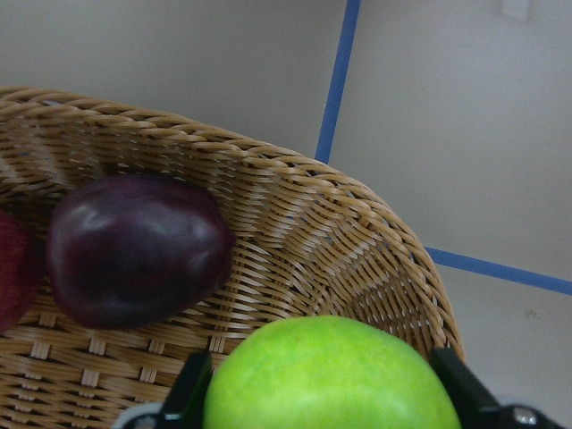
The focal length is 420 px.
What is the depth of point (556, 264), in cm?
29.9
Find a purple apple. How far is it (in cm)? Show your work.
Position in the image: (135, 251)
Endpoints: (46, 264), (234, 235)
Size in pixels = sqrt((234 - 46)^2 + (264 - 235)^2) = 190 px
Physical size ≈ 9.2 cm
Distance = focal length * physical size / size in pixels = 420 * 9.2 / 190 = 20.3 cm
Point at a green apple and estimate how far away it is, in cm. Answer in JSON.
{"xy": [331, 370], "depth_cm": 12.5}
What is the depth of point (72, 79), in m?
0.263
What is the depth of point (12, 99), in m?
0.193
